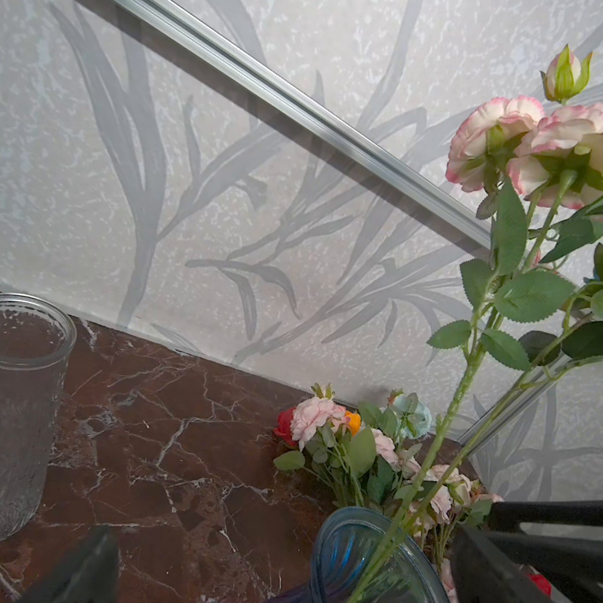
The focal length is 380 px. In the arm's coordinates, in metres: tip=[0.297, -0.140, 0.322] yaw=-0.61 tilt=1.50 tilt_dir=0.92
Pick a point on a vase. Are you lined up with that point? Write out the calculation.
Vase: at (13, 340)
Where the gripper would land, going straight down: below the picture
Offset right in the picture ≈ -0.135 m
Offset up in the picture ≈ 0.168 m
Picture right, in the arm's axes = (cos(yaw), sin(yaw)) = (cos(-0.61), sin(-0.61)) = (0.820, -0.573)
Picture up, in the arm's axes = (-sin(yaw), cos(yaw)) = (0.573, 0.820)
Move = offset right × picture right + offset up × picture up = -0.135 × (0.820, -0.573) + 0.168 × (0.573, 0.820) = (-0.014, 0.215) m
Goal = tip + move = (0.297, -0.140) + (-0.014, 0.215) = (0.283, 0.075) m
Distance to move = √((-0.014)² + 0.215²) = 0.215 m
Lined up (within 0.02 m)? 0.215 ≥ 0.02, so no
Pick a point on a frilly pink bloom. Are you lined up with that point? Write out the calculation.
Frilly pink bloom: at (511, 114)
Where the gripper would land, going straight down: below the picture
Offset right in the picture ≈ 0.113 m
Offset up in the picture ≈ 0.268 m
Picture right, in the arm's axes = (cos(yaw), sin(yaw)) = (cos(-0.61), sin(-0.61)) = (0.820, -0.573)
Picture up, in the arm's axes = (-sin(yaw), cos(yaw)) = (0.573, 0.820)
Move = offset right × picture right + offset up × picture up = 0.113 × (0.820, -0.573) + 0.268 × (0.573, 0.820) = (0.246, 0.155) m
Goal = tip + move = (0.297, -0.140) + (0.246, 0.155) = (0.543, 0.015) m
Distance to move = √(0.246² + 0.155²) = 0.291 m
Lined up (within 0.02 m)? 0.291 ≥ 0.02, so no
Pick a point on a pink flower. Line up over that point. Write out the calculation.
Pink flower: at (316, 410)
Where the gripper would land, going straight down: below the picture
Offset right in the picture ≈ 0.179 m
Offset up in the picture ≈ 0.344 m
Picture right, in the arm's axes = (cos(yaw), sin(yaw)) = (cos(-0.61), sin(-0.61)) = (0.820, -0.573)
Picture up, in the arm's axes = (-sin(yaw), cos(yaw)) = (0.573, 0.820)
Move = offset right × picture right + offset up × picture up = 0.179 × (0.820, -0.573) + 0.344 × (0.573, 0.820) = (0.344, 0.180) m
Goal = tip + move = (0.297, -0.140) + (0.344, 0.180) = (0.641, 0.040) m
Distance to move = √(0.344² + 0.180²) = 0.388 m
Lined up before the move (within 0.02 m)? 0.388 ≥ 0.02, so no
